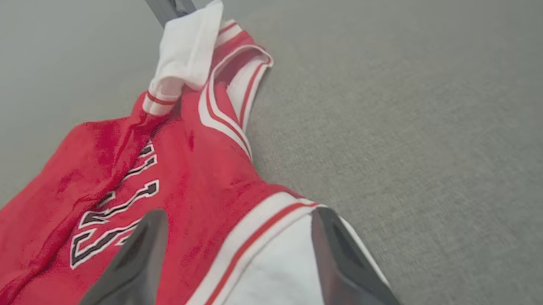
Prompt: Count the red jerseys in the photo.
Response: There is one red jersey.

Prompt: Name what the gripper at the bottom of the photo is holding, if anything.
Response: Nothing is held between its fingers

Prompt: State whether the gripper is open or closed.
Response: The gripper is open.

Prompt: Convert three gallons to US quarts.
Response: 12 quarts

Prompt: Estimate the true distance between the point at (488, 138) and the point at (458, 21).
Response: 0.103 m.

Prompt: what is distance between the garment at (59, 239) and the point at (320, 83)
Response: 0.216 m.

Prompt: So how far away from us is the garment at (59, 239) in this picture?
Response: 0.241 m.

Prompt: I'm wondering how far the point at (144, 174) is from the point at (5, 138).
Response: 0.622 m.

